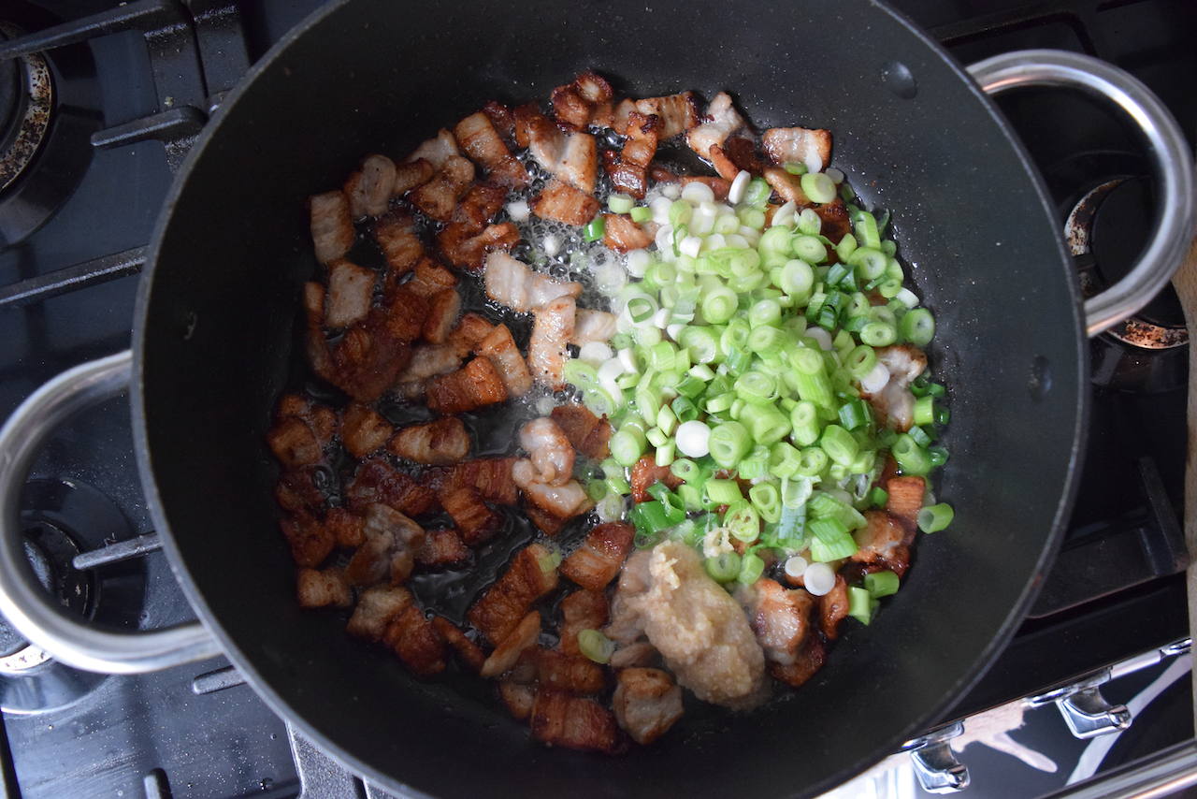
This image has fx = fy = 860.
Q1. How far back from the lens is the crispy pork belly cube at x=515, y=593?
A1. 296mm

Q2. I'd like the distance from the camera to pixel x=455, y=294.
A2. 322mm

Q3. Say the depth of pixel x=723, y=65.
A3. 330mm

Q4. Tell me the distance from the camera to pixel x=742, y=30.
A4. 315mm

